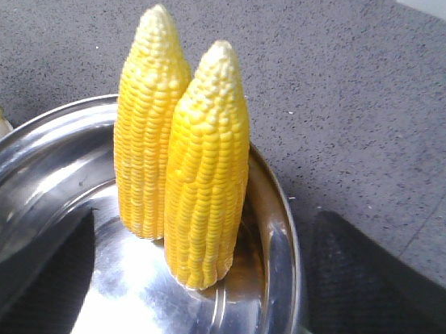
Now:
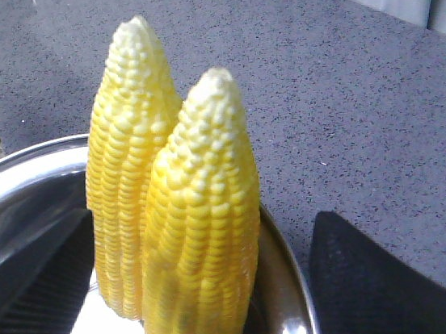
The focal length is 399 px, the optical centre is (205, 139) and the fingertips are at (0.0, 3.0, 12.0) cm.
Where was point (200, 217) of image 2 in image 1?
[212, 141]
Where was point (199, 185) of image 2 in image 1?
[211, 119]
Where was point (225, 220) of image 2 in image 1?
[229, 143]
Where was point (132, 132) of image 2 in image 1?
[156, 89]
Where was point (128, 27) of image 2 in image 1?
[153, 13]
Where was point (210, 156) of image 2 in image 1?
[218, 100]
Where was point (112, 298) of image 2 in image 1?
[135, 221]
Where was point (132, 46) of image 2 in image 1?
[156, 26]
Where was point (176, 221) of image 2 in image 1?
[196, 146]
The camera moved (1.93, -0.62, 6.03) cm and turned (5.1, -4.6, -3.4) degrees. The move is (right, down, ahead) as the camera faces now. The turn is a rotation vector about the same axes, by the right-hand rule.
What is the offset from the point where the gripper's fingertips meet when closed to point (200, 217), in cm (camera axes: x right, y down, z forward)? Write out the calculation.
Match in image 1: (212, 141)
Lens distortion: small
Corrected for the turn = (212, 141) rotated by (-5.1, 4.6, 3.4) degrees = (243, 178)
Shift in x = 243 - 200 = 43 px
Pixels from centre = 243 - 205 = 38 px
Depth = (focal length * move right - pixels from centre * move ahead) / shift = (399 * 1.93 - 38 * 6.03) / 43 = (770.07 - 229.14) / 43 = 540.93 / 43 = 12.6 cm
Right of the camera = (x - centre x) * depth / focal length = (200 - 205) * 12.6 / 399 = -0.2 cm
Down from the camera = (y - centre y) * depth / focal length = (217 - 139) * 12.6 / 399 = 2.5 cm
From the fingertips = (right, down, depth) - fingertips = (-0.2, 2.5, 12.6) - (0.0, 3.0, 12.0) = (-0.2, -0.5, 0.6) cm
Between the fingers? maybe
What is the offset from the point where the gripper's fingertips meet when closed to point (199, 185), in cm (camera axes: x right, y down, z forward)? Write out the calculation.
Match in image 1: (211, 119)
Lens distortion: small
Corrected for the turn = (211, 119) rotated by (-5.1, 4.6, 3.4) degrees = (243, 156)
Shift in x = 243 - 199 = 44 px
Pixels from centre = 243 - 205 = 38 px
Depth = (focal length * move right - pixels from centre * move ahead) / shift = (399 * 1.93 - 38 * 6.03) / 44 = (770.07 - 229.14) / 44 = 540.93 / 44 = 12.3 cm
Right of the camera = (x - centre x) * depth / focal length = (199 - 205) * 12.3 / 399 = -0.2 cm
Down from the camera = (y - centre y) * depth / focal length = (185 - 139) * 12.3 / 399 = 1.4 cm
From the fingertips = (right, down, depth) - fingertips = (-0.2, 1.4, 12.3) - (0.0, 3.0, 12.0) = (-0.2, -1.6, 0.3) cm
Between the fingers? maybe
